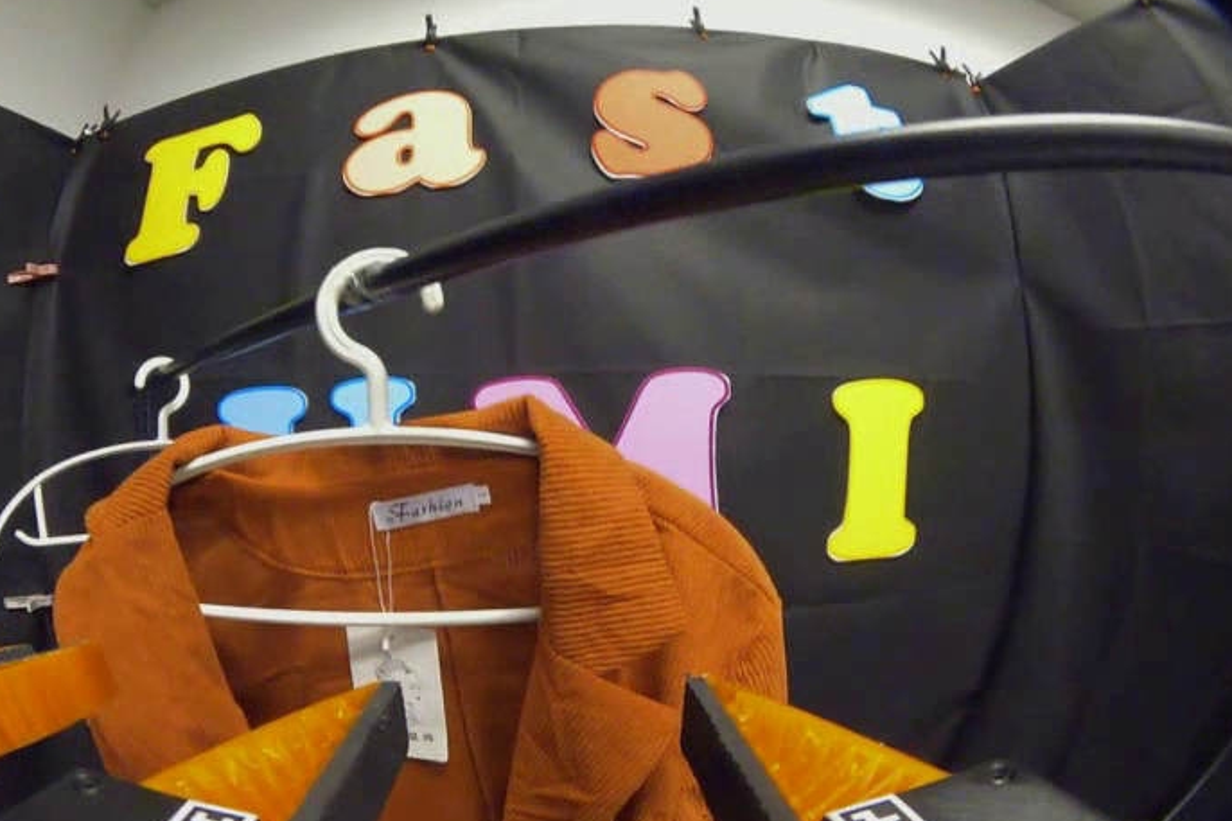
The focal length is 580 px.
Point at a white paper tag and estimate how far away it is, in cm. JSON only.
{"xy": [458, 500], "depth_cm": 26.8}
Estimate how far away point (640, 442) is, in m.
0.769
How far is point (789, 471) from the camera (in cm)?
74.9
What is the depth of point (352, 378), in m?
0.809
